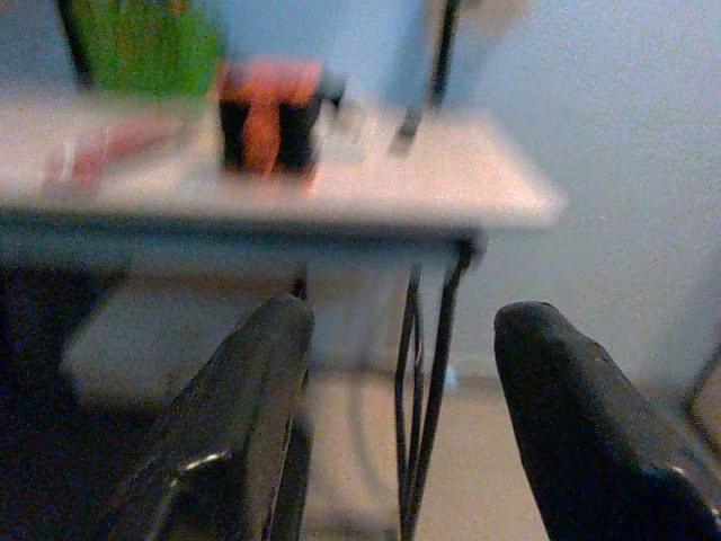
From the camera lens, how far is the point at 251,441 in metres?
0.061

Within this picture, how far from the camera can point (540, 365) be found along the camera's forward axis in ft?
0.260

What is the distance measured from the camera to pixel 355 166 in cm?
52.3

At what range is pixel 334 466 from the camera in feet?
3.001

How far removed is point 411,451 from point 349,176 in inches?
17.83

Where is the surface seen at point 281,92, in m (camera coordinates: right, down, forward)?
(-0.071, -0.152, 0.389)

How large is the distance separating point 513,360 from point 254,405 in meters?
0.054

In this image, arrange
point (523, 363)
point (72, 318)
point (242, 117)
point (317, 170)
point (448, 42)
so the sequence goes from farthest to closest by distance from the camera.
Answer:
point (72, 318) → point (448, 42) → point (317, 170) → point (242, 117) → point (523, 363)

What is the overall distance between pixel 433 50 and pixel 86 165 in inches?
20.54

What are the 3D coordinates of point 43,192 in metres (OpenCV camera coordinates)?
(-0.272, -0.068, 0.386)

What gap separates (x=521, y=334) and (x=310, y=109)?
14.26 inches

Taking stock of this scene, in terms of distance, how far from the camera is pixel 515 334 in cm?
9.2

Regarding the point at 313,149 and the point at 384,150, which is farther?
the point at 384,150

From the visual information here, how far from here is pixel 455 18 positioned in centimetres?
64.7

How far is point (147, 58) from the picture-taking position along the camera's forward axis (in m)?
0.588

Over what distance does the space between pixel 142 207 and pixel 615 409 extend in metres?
0.414

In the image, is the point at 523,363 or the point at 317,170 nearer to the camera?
the point at 523,363

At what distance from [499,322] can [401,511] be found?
75.4 cm

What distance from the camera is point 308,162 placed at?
0.438 meters

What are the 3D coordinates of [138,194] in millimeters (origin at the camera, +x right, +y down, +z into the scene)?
(-202, -69, 408)

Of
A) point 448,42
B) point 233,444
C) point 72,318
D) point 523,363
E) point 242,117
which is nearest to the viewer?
point 233,444

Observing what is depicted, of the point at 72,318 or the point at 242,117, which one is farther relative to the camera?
the point at 72,318

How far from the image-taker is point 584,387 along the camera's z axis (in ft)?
0.220
